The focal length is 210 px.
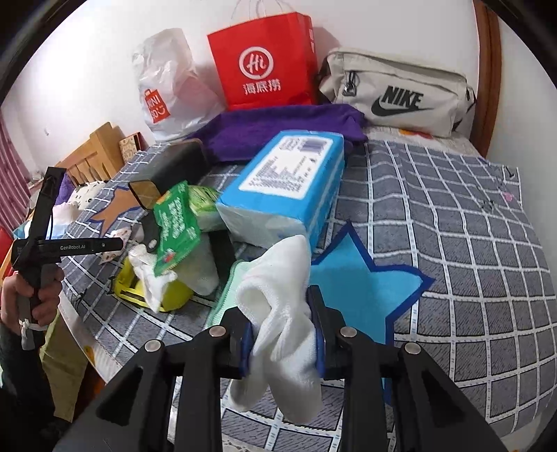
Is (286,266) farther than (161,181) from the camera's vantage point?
No

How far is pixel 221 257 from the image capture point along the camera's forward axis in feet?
0.67

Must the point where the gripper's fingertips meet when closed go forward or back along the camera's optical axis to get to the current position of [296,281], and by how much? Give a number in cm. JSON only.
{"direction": "back", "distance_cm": 2.8}

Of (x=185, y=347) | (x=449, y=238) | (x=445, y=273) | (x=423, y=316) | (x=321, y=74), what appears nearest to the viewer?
(x=185, y=347)

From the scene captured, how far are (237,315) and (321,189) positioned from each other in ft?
0.45

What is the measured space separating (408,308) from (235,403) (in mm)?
139

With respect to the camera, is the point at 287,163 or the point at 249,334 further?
the point at 287,163

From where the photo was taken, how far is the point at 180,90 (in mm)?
389

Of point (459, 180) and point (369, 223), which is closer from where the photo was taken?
point (369, 223)

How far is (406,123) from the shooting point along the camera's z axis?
0.35 meters

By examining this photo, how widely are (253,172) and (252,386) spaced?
185mm

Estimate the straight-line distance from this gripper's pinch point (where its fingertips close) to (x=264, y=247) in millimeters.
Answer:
90

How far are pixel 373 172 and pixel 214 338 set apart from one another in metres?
0.28

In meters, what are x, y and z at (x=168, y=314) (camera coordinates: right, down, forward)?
(-0.113, 0.076, 0.179)

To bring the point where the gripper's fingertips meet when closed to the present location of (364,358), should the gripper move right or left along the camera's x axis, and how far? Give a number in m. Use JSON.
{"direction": "right", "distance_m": 0.027}

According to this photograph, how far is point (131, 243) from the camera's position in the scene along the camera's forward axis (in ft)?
0.82

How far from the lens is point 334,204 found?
0.785ft

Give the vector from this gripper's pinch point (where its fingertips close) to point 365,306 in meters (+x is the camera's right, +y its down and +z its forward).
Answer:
(0.064, 0.019, 0.026)

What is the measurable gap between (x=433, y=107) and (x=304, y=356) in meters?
0.50

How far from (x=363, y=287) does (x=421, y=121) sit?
15.85 inches

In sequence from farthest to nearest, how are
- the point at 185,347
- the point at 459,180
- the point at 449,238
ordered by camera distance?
the point at 459,180 > the point at 449,238 > the point at 185,347

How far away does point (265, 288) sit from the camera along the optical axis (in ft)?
0.30

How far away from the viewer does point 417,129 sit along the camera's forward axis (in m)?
0.36

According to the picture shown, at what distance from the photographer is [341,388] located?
0.12 metres

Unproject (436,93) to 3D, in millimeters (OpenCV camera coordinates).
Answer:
(319, -299, 285)

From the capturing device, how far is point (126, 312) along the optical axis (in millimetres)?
182

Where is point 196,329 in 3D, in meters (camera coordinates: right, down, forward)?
(-0.077, 0.082, 0.167)
